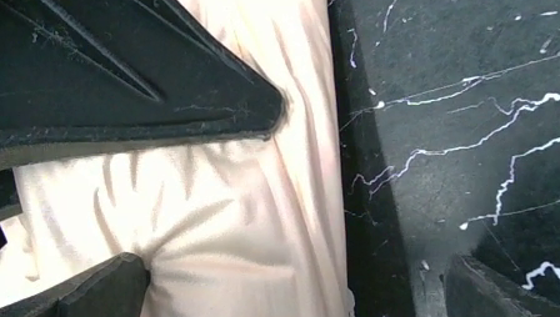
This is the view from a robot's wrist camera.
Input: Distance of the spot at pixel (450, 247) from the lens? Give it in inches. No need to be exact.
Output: 6 inches
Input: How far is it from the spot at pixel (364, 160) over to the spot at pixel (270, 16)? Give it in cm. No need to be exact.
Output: 6 centimetres
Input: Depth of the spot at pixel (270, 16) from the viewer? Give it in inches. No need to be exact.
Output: 6 inches
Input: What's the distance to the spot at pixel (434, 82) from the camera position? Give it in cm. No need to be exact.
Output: 17 centimetres
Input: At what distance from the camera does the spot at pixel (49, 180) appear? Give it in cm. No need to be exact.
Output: 15 centimetres
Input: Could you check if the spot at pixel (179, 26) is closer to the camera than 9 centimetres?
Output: No
